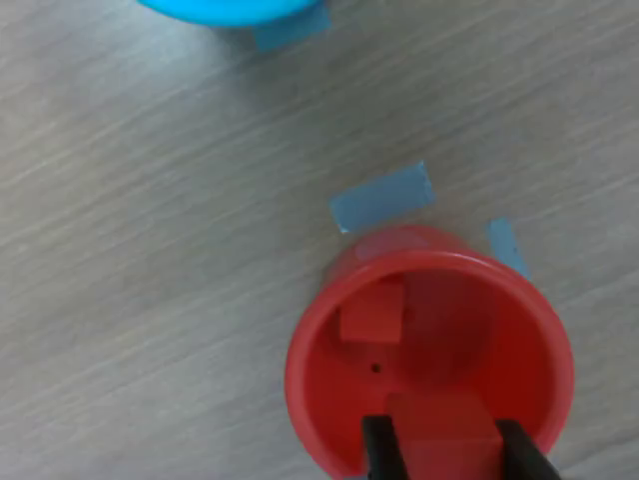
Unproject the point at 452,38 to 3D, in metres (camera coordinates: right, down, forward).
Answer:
(0.054, -0.081, 0.246)

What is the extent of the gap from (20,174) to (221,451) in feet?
0.52

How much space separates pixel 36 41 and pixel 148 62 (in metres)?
0.05

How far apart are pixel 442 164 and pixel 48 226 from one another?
17.5 cm

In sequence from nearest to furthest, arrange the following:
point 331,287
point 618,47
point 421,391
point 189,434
point 331,287
point 618,47
point 421,391
point 189,434

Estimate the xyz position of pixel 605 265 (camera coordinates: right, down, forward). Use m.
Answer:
(0.124, 0.010, 0.266)

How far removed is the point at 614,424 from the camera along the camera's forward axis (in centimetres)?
28.6

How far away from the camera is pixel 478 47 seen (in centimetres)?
24.6

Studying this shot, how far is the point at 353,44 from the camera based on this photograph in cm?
24.8

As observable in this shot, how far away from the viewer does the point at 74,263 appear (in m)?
0.28

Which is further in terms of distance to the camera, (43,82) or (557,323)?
(43,82)

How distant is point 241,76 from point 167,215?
6.8cm

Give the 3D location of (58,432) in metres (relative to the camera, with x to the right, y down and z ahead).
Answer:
(-0.126, 0.092, 0.300)

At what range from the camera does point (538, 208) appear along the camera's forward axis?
261mm

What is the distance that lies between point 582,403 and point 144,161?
225 millimetres

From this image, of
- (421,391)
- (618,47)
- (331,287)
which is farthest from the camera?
(421,391)

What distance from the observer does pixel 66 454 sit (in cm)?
30.3

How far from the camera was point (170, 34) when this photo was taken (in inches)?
9.85

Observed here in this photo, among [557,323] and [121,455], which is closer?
[557,323]

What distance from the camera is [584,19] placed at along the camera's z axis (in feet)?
0.79

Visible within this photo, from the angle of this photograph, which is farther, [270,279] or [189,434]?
[189,434]

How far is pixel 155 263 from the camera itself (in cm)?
27.5

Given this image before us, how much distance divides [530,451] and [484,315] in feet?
0.43
